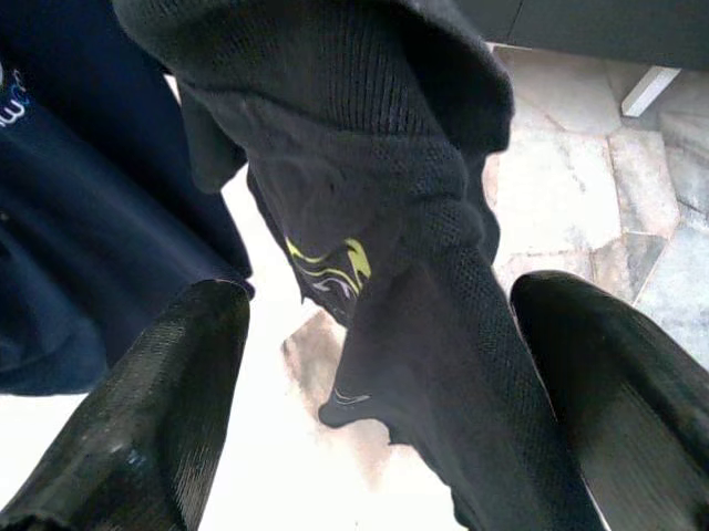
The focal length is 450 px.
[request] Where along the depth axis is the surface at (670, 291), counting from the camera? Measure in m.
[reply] The surface at (670, 291) sits about 0.859 meters away.
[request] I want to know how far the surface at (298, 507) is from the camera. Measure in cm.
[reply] It's roughly 68.3 centimeters from the lens.
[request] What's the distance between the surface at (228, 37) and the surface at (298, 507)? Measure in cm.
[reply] ~72.8 centimeters
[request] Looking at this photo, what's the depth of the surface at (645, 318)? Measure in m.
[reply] I'd estimate 0.073 meters.
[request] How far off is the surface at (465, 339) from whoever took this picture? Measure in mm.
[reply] Roughly 76 millimeters from the viewpoint.
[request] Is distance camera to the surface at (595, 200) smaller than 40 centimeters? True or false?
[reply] False
